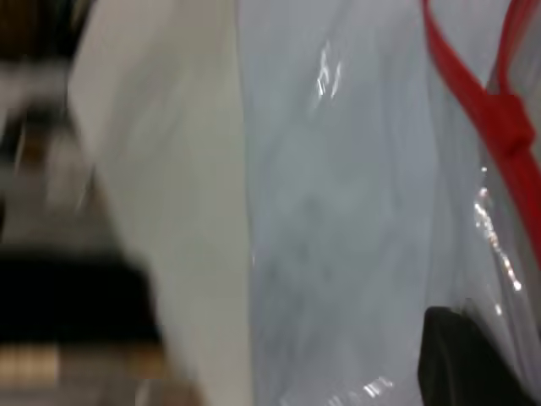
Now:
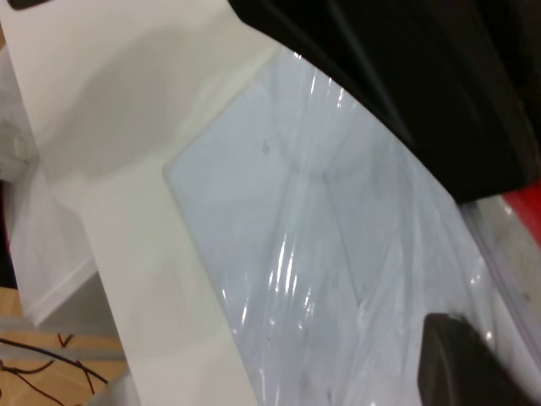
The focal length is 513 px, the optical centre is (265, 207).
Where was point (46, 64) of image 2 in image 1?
[104, 137]
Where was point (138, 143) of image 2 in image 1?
[174, 181]
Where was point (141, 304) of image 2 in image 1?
[199, 350]
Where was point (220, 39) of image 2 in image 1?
[222, 46]
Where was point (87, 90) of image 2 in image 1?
[133, 147]
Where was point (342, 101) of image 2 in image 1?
[340, 53]
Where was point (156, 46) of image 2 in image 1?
[175, 80]
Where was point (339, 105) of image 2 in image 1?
[337, 59]
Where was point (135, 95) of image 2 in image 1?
[166, 134]
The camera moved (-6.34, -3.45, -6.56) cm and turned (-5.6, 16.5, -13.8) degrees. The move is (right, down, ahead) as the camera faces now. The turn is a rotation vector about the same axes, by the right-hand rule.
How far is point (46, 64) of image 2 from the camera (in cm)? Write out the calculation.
Same point in image 1: (104, 137)
Lens distortion: small
With the camera's turn undone = (104, 137) rotated by (5.6, -16.5, 13.8) degrees = (-52, 8)
Disparity in x = -52 - 46 = -98 px
Pixels from centre = -52 - 265 = -317 px
Depth = (focal length · move right - pixels from centre · move ahead) / disparity = (513 · (-6.34) - (-317) · (-6.56)) / (-98) = (-3252.42 - 2079.52) / (-98) = -5331.94 / (-98) = 54.4 cm
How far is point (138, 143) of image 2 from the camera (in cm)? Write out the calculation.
Same point in image 1: (174, 181)
Lens distortion: small
With the camera's turn undone = (174, 181) rotated by (5.6, -16.5, 13.8) degrees = (25, 83)
Disparity in x = 25 - 138 = -113 px
Pixels from centre = 25 - 265 = -240 px
Depth = (focal length · move right - pixels from centre · move ahead) / disparity = (513 · (-6.34) - (-240) · (-6.56)) / (-113) = (-3252.42 - 1574.4) / (-113) = -4826.82 / (-113) = 42.7 cm
